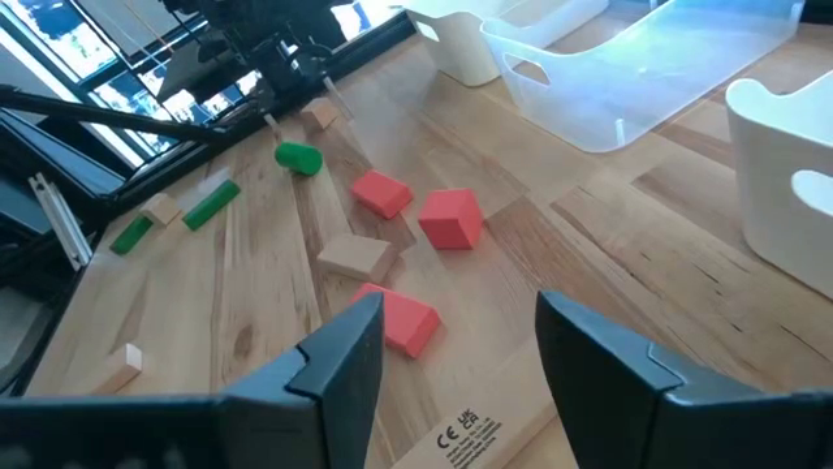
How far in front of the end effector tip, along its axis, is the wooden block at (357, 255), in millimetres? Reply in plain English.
Counting only the direction the gripper points, the wooden block at (357, 255) is ahead of the jaw tips by 192 mm.

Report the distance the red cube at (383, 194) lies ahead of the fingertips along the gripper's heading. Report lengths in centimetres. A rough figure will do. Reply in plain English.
The approach-axis offset between the TCP and the red cube at (383, 194) is 25 cm.

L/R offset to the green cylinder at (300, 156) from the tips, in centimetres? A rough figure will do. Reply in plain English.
The side offset from the fingertips to the green cylinder at (300, 156) works out to 15 cm left.

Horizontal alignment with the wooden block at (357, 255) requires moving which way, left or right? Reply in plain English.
Horizontally, the wooden block at (357, 255) is offset from the gripper to the left.

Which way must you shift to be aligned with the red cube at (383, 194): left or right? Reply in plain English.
Relative to the end effector, the red cube at (383, 194) falls on the left.

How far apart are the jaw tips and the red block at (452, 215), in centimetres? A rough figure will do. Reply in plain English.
The red block at (452, 215) lies roughly 17 cm from the fingertips.

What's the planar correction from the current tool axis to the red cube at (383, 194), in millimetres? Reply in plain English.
To line the gripper up with the red cube at (383, 194) in its own frame, it should move 46 mm left and 37 mm down.

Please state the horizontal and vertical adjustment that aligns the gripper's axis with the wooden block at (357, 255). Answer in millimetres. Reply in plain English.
The sideways and vertical offset from the gripper's axis to the wooden block at (357, 255) is 61 mm left and 69 mm down.

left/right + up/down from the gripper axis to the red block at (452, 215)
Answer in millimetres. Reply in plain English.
The sideways and vertical offset from the gripper's axis to the red block at (452, 215) is 7 mm right and 29 mm down.

